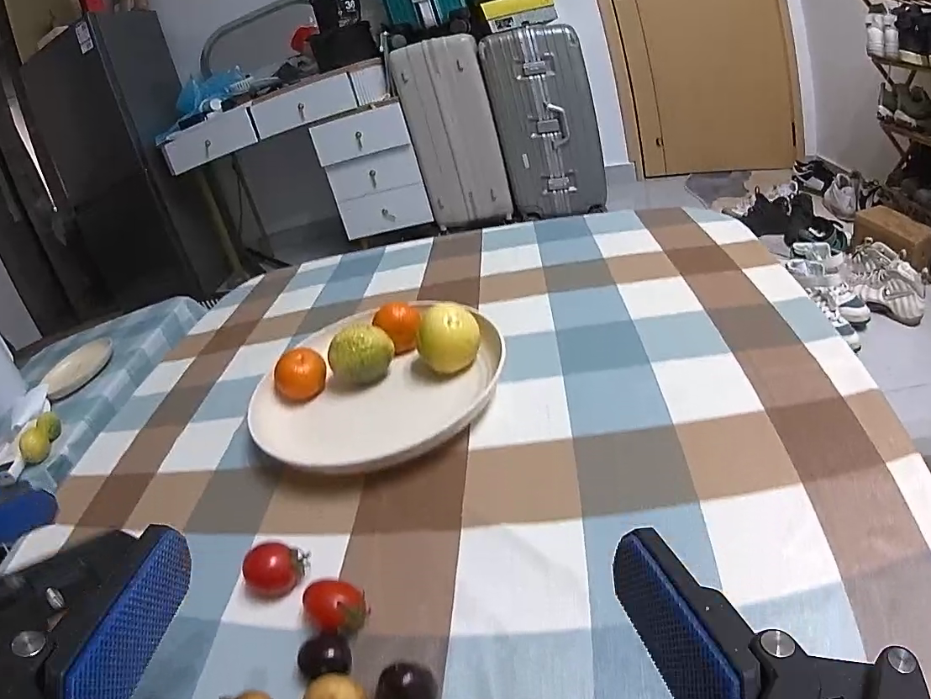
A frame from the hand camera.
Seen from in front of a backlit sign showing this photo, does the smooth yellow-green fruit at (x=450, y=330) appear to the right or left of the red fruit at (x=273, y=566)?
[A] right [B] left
A
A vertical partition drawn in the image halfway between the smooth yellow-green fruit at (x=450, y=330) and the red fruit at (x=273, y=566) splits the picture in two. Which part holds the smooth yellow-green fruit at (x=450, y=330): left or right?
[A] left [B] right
B
